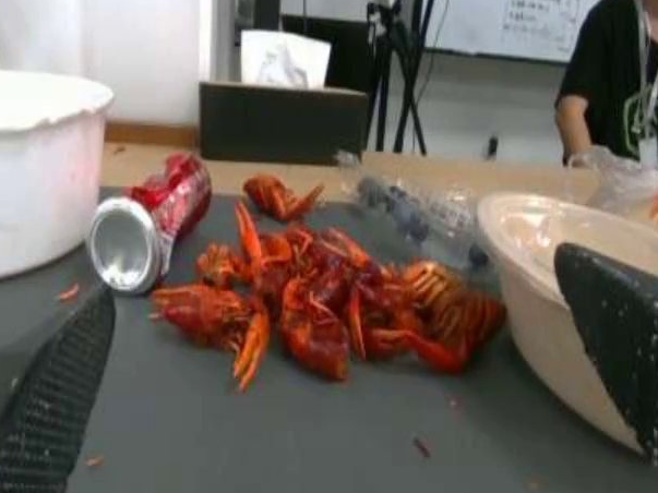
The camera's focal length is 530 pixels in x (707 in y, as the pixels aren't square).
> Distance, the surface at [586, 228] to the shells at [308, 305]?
21.6 cm.
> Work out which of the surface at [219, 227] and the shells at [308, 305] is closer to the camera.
The shells at [308, 305].
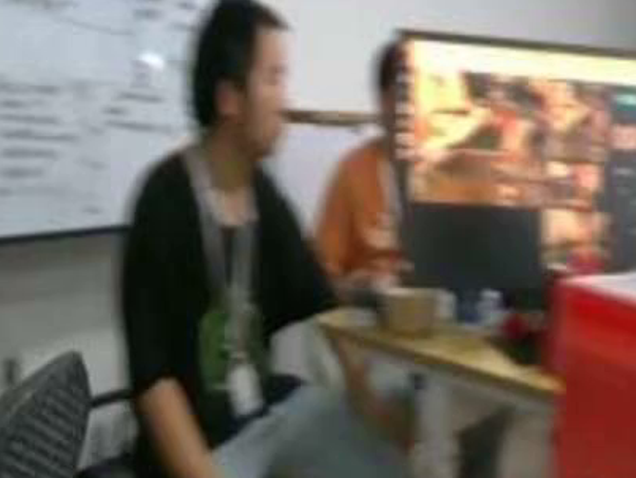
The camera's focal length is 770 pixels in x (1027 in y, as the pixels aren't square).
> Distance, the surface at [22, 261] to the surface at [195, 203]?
110.9 cm.
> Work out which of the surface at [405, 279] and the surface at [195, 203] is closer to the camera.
The surface at [405, 279].
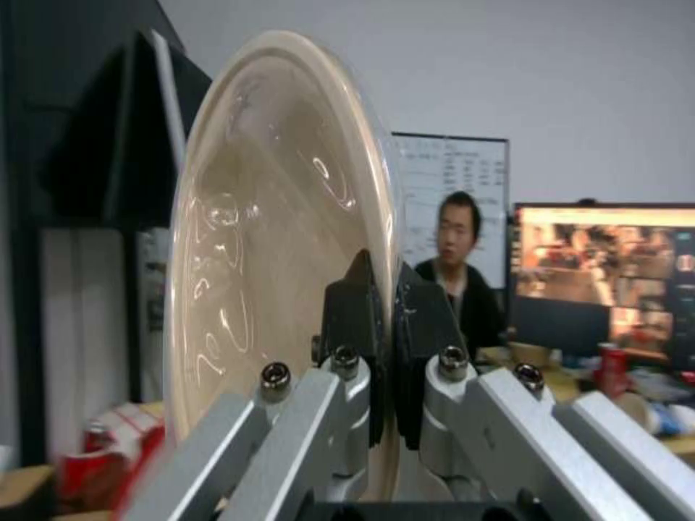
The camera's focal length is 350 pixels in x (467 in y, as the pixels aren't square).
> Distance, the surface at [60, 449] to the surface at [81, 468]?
6.8 cm.
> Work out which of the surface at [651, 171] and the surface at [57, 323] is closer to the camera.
The surface at [57, 323].
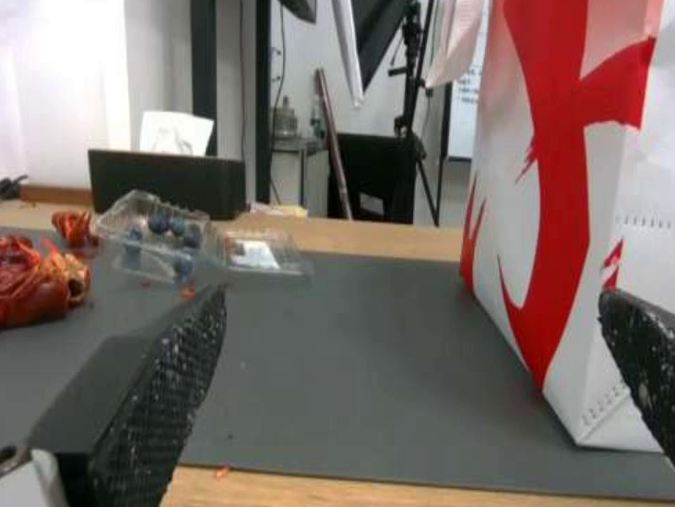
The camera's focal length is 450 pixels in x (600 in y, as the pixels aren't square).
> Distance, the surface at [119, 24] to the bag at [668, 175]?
87.7 cm.
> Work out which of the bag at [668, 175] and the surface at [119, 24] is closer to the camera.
The bag at [668, 175].
